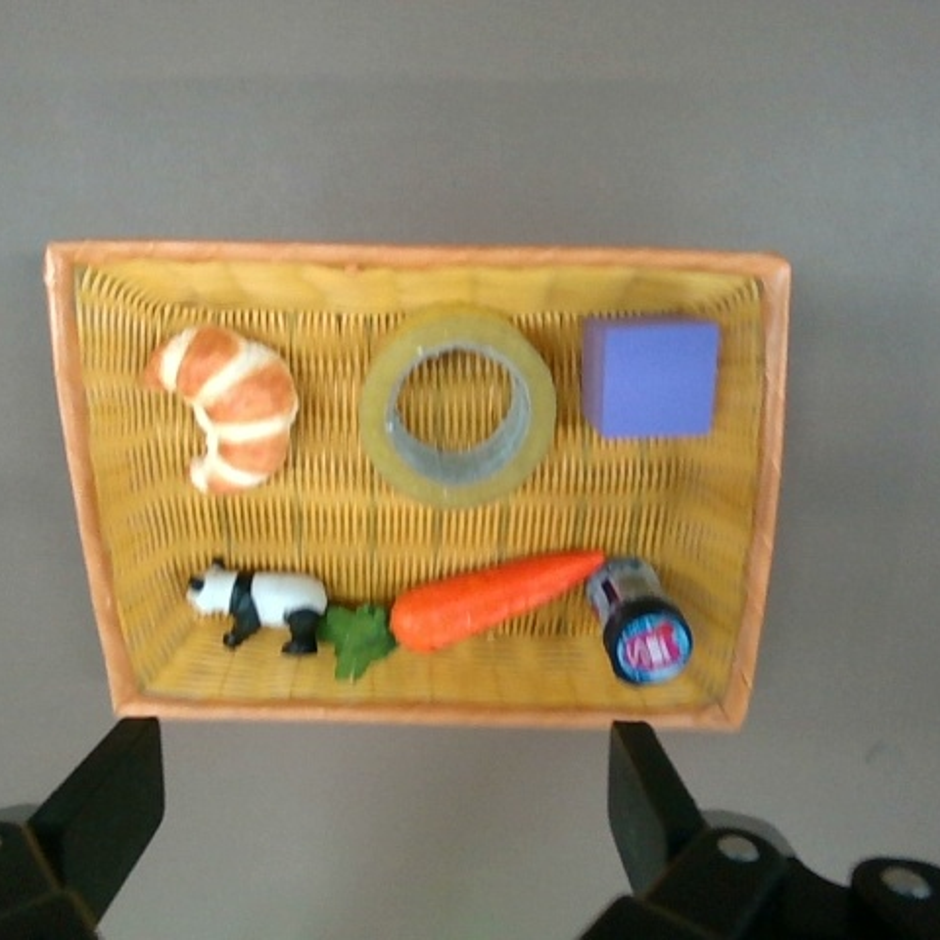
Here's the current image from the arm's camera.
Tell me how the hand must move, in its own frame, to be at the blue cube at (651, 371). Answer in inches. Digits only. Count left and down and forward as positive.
(-5.0, -3.9, +9.9)
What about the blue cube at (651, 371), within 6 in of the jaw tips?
No
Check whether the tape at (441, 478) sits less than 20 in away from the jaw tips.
Yes
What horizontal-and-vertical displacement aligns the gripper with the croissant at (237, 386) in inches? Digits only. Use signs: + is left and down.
(+3.9, -3.5)
